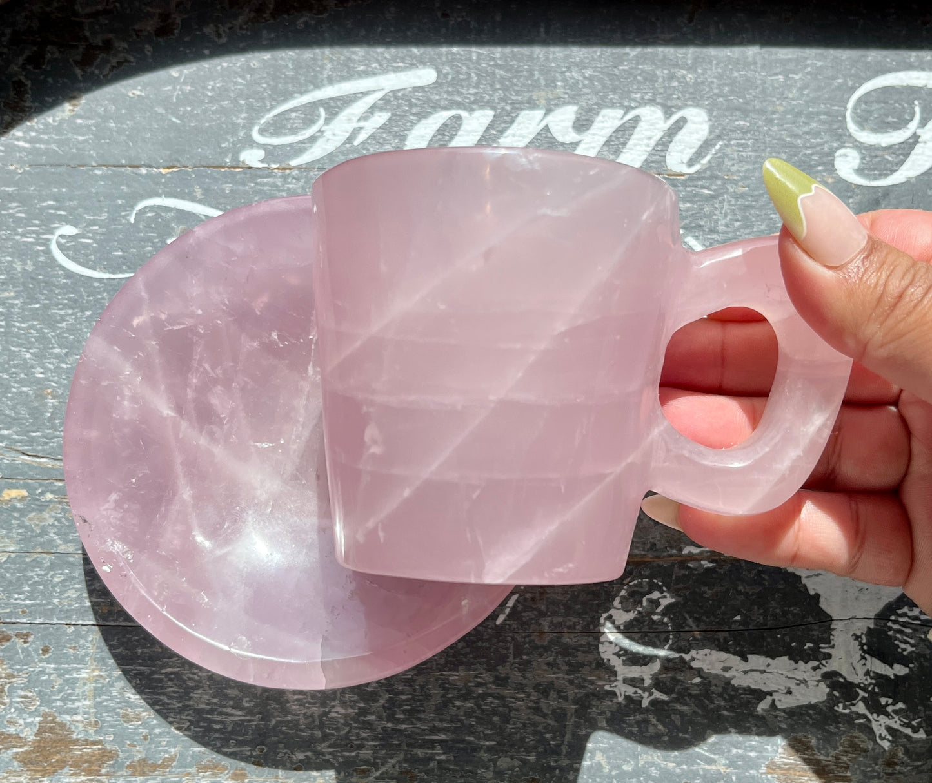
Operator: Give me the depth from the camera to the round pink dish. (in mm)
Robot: about 243mm
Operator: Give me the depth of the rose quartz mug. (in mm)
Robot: about 189mm
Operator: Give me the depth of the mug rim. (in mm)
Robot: about 184mm
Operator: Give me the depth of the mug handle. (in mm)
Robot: about 211mm
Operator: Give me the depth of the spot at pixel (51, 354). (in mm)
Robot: about 267mm
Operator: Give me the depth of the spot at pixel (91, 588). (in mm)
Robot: about 268mm
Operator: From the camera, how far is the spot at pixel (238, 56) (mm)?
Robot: about 265mm
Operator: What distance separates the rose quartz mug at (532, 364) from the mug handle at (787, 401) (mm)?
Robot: about 56mm
